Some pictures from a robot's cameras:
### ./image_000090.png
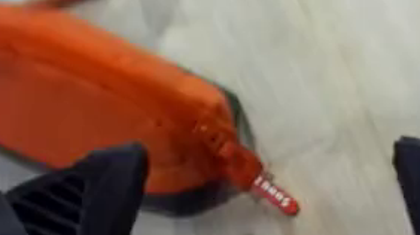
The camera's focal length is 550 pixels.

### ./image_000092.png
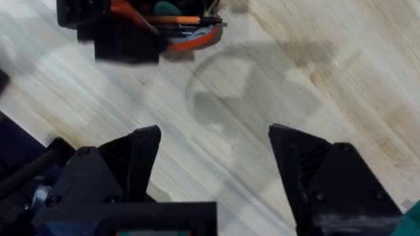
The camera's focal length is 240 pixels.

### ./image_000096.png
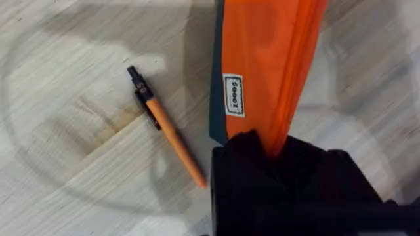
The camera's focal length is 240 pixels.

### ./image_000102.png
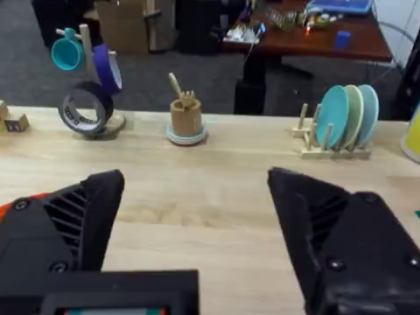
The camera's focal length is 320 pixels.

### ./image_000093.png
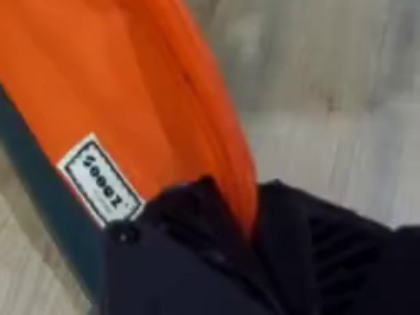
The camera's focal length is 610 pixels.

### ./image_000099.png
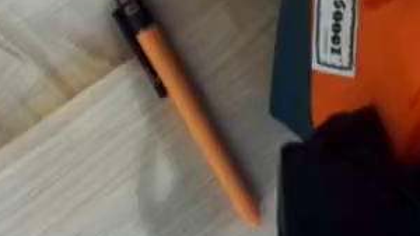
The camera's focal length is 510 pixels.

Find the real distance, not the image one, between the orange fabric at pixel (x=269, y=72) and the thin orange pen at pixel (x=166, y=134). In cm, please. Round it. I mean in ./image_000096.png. Approx. 12 centimetres
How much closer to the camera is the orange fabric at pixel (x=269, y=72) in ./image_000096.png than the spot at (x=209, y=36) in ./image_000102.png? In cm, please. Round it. 297 centimetres
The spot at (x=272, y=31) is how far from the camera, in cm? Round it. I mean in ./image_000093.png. Approx. 36 centimetres
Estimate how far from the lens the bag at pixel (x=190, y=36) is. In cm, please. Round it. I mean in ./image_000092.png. Approx. 37 centimetres
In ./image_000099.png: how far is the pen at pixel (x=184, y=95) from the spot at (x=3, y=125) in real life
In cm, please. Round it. Approx. 8 centimetres
